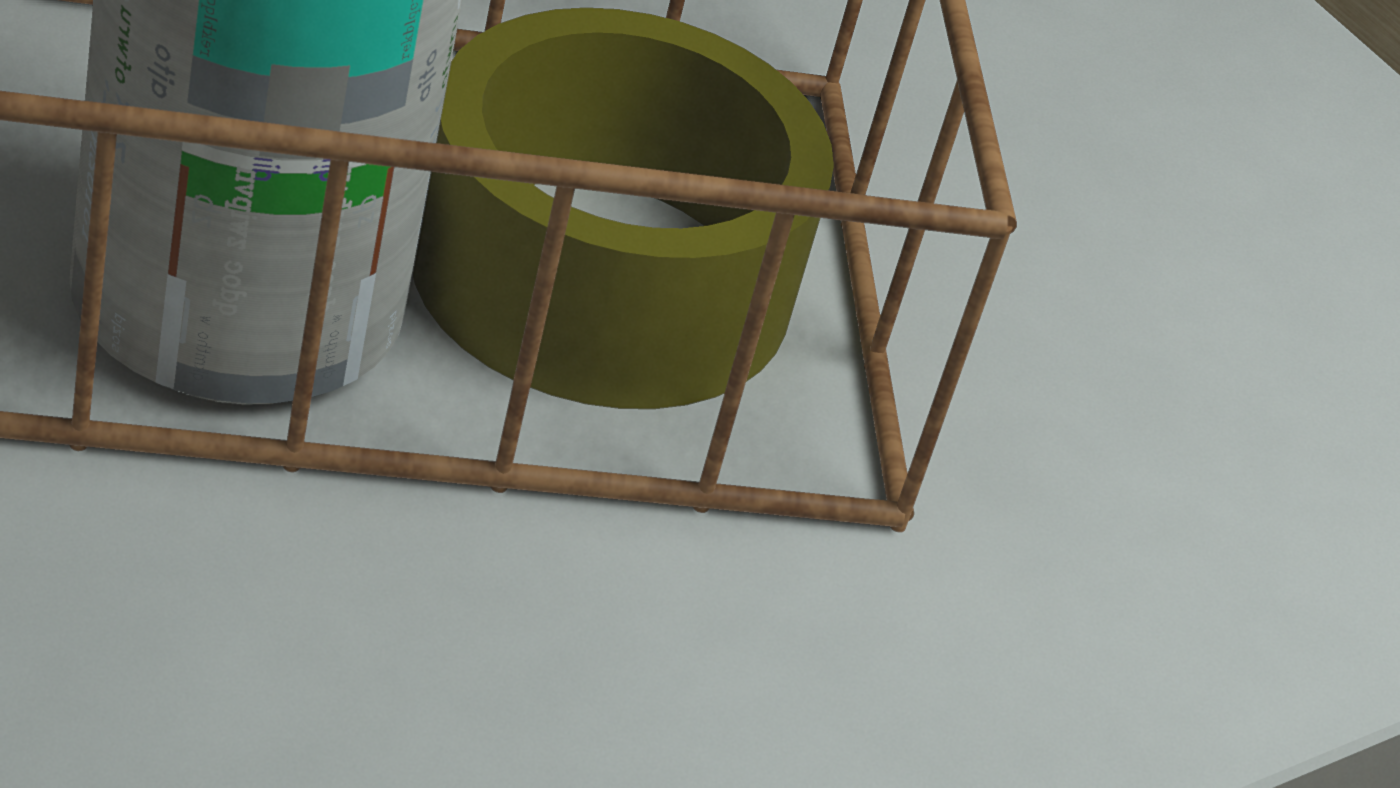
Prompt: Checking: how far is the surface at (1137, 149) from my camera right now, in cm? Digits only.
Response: 83.8

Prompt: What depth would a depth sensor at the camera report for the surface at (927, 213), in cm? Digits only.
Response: 63.5

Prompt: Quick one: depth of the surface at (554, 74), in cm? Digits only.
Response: 74.6

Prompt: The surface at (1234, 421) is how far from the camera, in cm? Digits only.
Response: 75.7

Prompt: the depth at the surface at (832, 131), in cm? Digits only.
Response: 80.4

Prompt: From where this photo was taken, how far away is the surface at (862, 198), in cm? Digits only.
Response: 63.3

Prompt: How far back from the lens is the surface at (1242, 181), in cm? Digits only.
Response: 83.7

